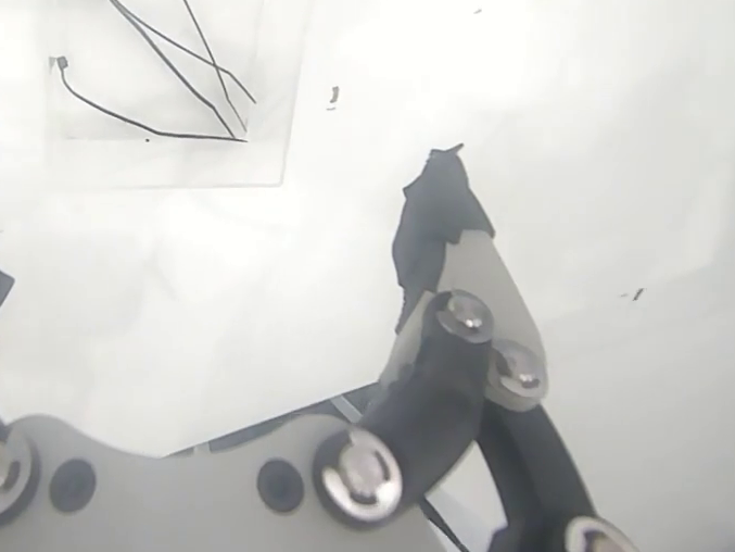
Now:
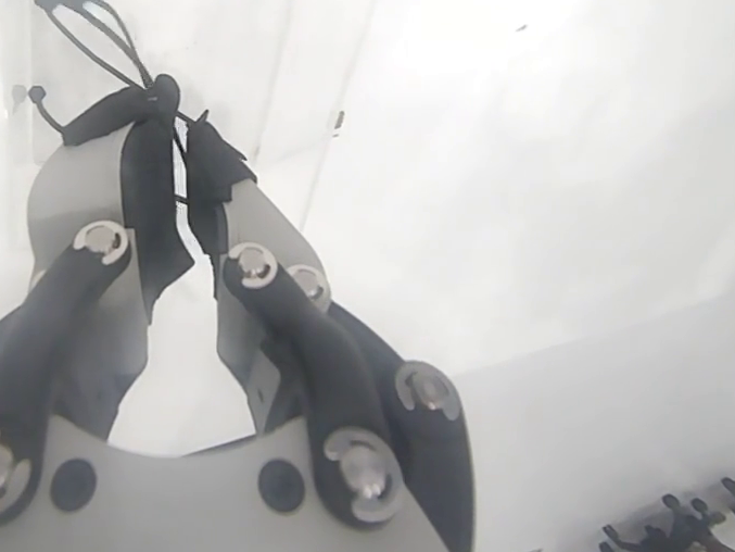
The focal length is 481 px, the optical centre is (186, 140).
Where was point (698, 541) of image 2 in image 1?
out of view
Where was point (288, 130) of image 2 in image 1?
[273, 97]
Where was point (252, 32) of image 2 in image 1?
[236, 12]
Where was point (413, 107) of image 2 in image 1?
[377, 74]
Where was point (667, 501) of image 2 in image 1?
out of view
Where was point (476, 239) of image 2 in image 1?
hidden
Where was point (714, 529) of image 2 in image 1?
out of view
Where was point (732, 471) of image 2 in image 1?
out of view
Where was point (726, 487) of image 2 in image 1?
out of view
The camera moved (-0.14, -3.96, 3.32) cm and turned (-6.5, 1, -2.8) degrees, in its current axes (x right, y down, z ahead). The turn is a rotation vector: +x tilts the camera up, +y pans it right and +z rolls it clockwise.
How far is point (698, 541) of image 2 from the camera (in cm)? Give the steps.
Same point in image 1: out of view, so can't triangulate
Estimated depth ≈ 249.4 cm
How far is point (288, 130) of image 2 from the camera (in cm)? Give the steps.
Same point in image 1: (273, 97)
Lens distortion: small
Without the rotation = (273, 97) rotated by (6.5, -1, 2.8) degrees = (269, 46)
Parallax in y = 46 - 130 = -84 px
Pixels from centre = 46 - 140 = -94 px
Depth = (focal length × move down - pixels from centre × move ahead) / parallax = (481 × (-3.96) - (-94) × 3.32) / (-84) = (-1904.76 - (-312.08)) / (-84) = -1592.68 / (-84) = 19.0 cm
